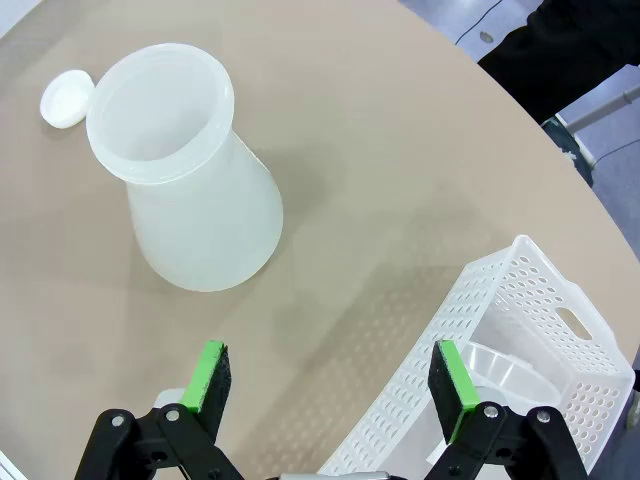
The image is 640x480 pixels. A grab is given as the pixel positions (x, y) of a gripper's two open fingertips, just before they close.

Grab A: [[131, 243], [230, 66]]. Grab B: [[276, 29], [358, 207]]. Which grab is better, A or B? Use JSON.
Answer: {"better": "A", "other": "misses"}

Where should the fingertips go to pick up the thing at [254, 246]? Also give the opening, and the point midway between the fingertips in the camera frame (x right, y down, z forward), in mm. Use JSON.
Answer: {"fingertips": [[122, 257], [247, 60]], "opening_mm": 89, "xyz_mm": [-49, -35, 121]}

